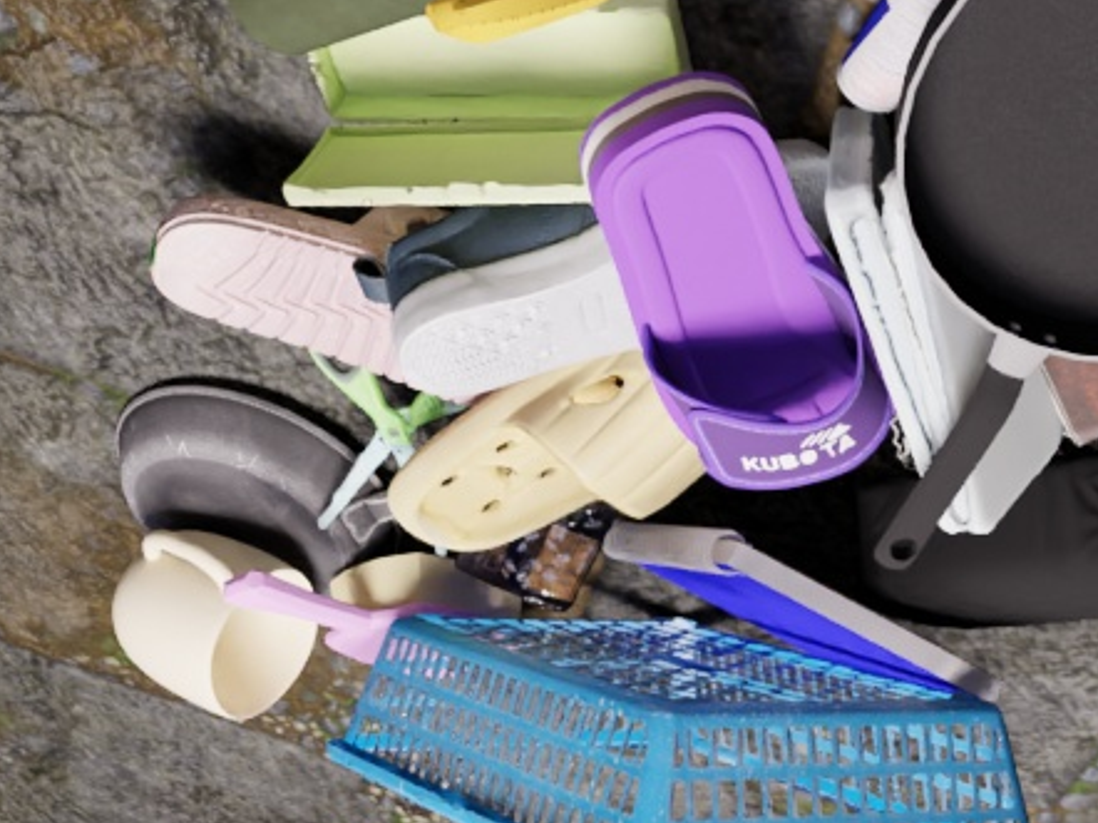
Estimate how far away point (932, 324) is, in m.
1.02
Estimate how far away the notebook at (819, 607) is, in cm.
124.9
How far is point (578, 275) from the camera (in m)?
1.04
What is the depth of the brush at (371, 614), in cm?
134.2
